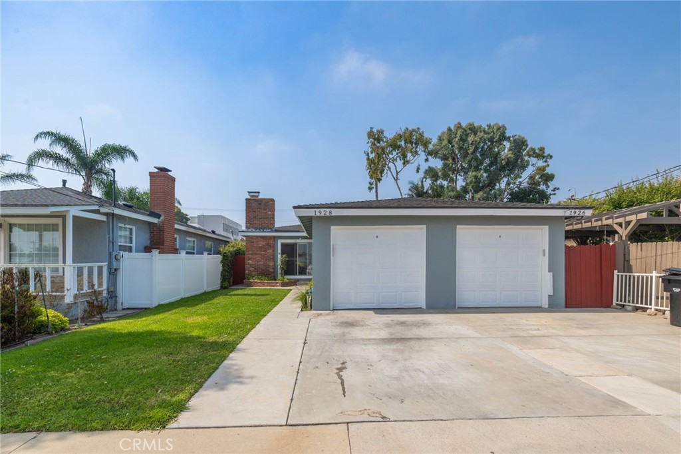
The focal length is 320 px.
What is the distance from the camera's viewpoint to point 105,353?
205 inches

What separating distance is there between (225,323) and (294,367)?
3479 millimetres

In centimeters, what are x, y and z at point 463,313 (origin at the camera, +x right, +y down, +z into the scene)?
(334, 236, 861)

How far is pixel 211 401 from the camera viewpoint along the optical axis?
353 centimetres

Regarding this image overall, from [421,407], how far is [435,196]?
27498 millimetres

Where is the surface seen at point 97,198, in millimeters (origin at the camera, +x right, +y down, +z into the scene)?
(-9358, -1088, 12172)

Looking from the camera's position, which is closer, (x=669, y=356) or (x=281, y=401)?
(x=281, y=401)

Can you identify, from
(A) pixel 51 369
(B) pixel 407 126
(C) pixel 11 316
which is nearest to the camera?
(A) pixel 51 369

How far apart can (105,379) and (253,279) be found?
13025mm

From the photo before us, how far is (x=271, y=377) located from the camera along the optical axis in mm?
4258

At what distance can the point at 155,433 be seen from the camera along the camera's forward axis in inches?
113

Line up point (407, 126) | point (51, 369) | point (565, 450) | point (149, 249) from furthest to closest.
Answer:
1. point (407, 126)
2. point (149, 249)
3. point (51, 369)
4. point (565, 450)

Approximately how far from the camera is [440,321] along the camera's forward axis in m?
7.65

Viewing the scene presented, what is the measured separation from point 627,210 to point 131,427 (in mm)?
12531

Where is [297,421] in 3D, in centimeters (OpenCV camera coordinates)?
(-42, 190, 310)

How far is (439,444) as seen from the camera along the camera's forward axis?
273 cm

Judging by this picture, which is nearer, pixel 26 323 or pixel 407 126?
pixel 26 323

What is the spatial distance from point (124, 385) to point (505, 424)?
4.31m

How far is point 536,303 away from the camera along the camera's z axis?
957 cm

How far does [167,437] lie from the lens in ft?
9.25

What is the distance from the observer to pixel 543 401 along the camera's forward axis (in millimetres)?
3529

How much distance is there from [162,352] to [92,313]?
4.80m

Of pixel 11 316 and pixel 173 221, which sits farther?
pixel 173 221
